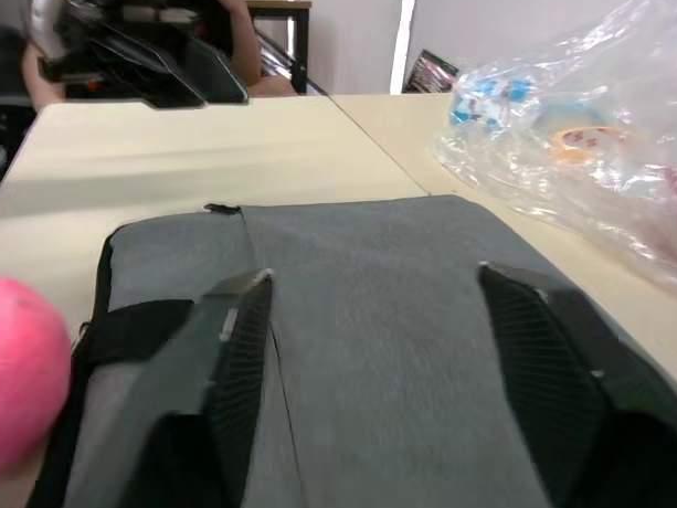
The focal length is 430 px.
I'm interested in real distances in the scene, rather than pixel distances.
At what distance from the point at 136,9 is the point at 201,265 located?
0.137 metres

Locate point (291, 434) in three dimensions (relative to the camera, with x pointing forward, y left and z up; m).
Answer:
(0.168, 0.018, -0.069)

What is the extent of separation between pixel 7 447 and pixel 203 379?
0.140 meters

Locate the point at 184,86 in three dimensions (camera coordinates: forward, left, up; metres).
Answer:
(0.223, 0.079, 0.086)

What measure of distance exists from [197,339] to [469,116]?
0.579m

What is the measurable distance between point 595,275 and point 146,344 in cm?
32.8

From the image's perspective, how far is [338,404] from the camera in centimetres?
18.0

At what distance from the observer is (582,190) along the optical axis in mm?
393

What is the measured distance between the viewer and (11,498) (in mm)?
153

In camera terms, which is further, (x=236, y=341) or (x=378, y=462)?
(x=378, y=462)

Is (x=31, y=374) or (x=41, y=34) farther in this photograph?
(x=41, y=34)

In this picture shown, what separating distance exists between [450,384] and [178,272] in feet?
0.522

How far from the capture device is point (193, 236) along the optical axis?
0.921 ft

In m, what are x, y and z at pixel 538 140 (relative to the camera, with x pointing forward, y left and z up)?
(0.511, -0.235, 0.133)

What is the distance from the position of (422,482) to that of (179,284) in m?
0.159

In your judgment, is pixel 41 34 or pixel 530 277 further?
pixel 41 34

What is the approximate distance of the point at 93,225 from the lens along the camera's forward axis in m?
0.341

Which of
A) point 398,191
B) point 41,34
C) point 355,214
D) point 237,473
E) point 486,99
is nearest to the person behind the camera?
point 237,473

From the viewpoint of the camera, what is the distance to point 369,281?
250 millimetres

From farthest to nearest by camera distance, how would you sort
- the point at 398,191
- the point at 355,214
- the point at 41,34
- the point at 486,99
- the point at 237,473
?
the point at 486,99 > the point at 398,191 > the point at 355,214 > the point at 41,34 > the point at 237,473

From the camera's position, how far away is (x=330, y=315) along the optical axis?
0.731 ft

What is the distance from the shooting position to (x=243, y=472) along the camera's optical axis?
7.5 cm

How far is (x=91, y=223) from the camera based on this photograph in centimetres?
34.3
